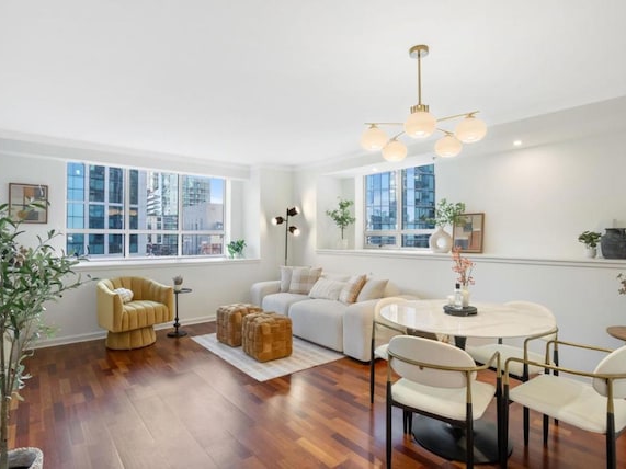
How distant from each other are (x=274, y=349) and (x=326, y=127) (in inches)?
96.6

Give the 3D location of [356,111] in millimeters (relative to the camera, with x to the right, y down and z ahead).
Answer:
(421, -1182, 3544)

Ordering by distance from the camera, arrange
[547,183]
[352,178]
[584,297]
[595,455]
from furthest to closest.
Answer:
[352,178] → [547,183] → [584,297] → [595,455]

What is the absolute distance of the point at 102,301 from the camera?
431 cm

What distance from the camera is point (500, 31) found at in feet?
7.03

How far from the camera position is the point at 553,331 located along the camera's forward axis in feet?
6.99

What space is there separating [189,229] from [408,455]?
497 cm

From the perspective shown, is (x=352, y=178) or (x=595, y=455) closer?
(x=595, y=455)

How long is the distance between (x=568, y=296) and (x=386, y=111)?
2345 mm

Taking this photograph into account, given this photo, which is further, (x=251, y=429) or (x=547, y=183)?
(x=547, y=183)

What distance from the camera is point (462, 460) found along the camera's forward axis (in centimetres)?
216

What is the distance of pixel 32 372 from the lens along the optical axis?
366cm

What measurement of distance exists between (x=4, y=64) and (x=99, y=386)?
2.63 metres

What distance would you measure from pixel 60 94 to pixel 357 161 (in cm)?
342

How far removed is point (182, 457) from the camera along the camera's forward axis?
7.36 ft

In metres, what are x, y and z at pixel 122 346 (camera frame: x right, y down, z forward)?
(-2.19, 1.29, 4.29)

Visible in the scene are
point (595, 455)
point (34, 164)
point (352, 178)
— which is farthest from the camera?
point (352, 178)

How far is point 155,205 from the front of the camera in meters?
5.93

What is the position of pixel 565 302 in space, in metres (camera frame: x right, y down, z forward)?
(2.25, 0.61, 3.27)

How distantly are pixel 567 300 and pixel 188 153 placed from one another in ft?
16.2

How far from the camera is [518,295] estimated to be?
3.58 metres

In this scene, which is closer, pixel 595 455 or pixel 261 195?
pixel 595 455

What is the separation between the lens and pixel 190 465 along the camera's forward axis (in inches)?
85.3
